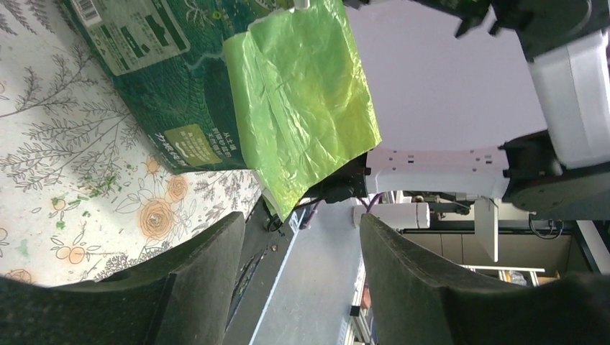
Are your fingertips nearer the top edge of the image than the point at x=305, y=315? Yes.
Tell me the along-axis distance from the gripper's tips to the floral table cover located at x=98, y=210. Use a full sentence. The along-axis distance from the fingertips to the floral table cover located at x=98, y=210 works out to 6.1 cm.
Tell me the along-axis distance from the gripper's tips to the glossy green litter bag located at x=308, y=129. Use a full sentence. The along-axis distance from the fingertips to the glossy green litter bag located at x=308, y=129 works out to 9.1 cm.
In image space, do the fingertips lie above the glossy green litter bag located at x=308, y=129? No.
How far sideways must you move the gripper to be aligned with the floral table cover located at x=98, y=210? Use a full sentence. Relative to the jaws, the side-to-side position of the floral table cover located at x=98, y=210 is 17.3 cm to the left.
